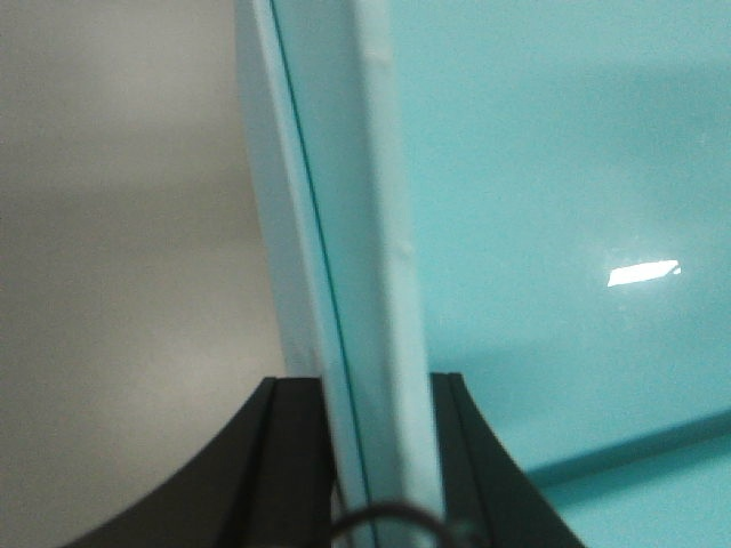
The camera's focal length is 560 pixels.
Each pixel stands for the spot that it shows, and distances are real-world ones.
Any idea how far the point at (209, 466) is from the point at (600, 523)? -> 14.9 cm
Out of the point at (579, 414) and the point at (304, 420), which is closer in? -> the point at (304, 420)
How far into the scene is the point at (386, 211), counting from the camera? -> 7.4 cm
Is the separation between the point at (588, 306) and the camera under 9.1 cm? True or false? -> false
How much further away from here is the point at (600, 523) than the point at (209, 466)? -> 9.9 cm
